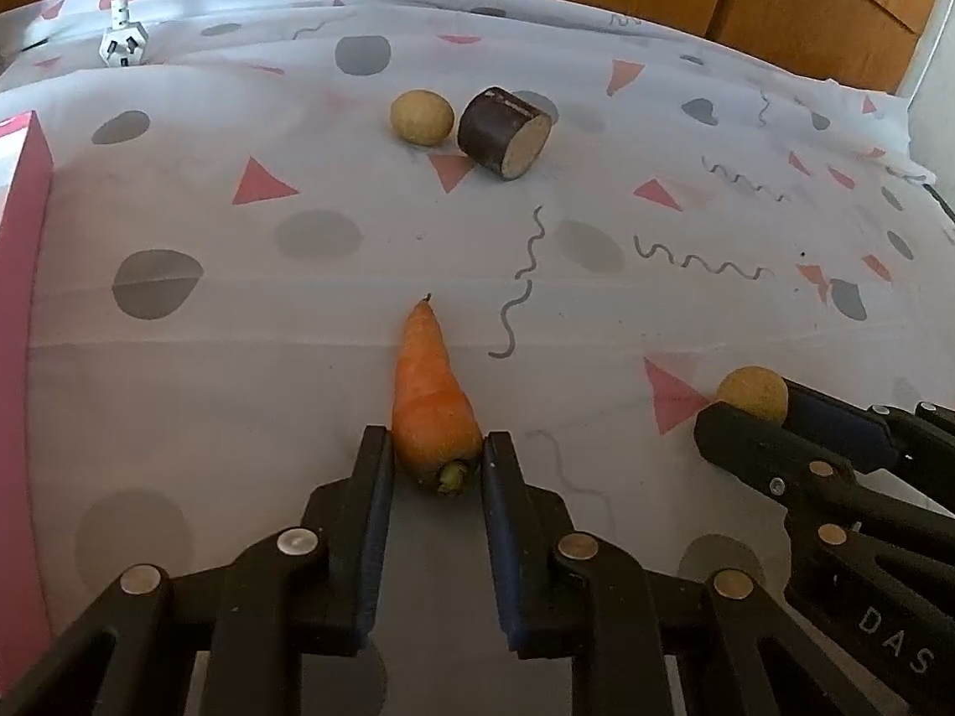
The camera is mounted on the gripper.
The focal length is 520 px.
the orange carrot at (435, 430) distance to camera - 113 mm
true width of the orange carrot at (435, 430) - 17 mm
